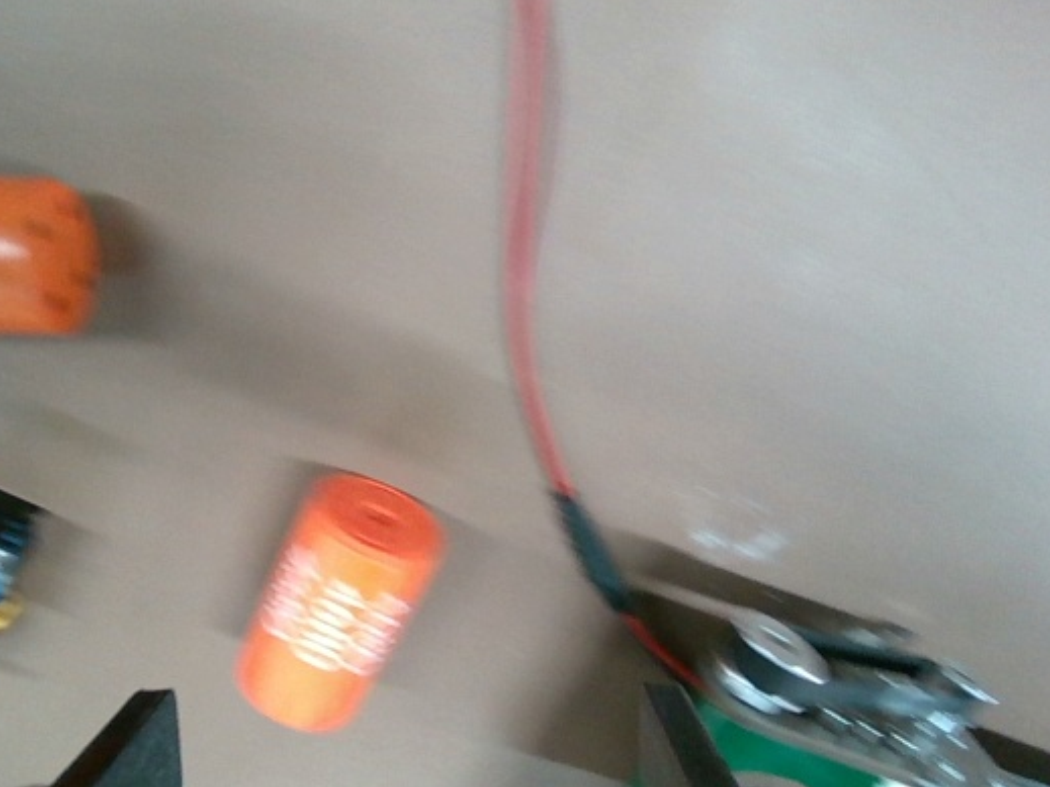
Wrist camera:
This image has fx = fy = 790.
the orange cylinder at pixel (365, 545) len = 3.5 inches.
object width the orange cylinder at pixel (365, 545) = 1.9 inches.
camera range to the orange cylinder at pixel (365, 545) = 9.9 inches.
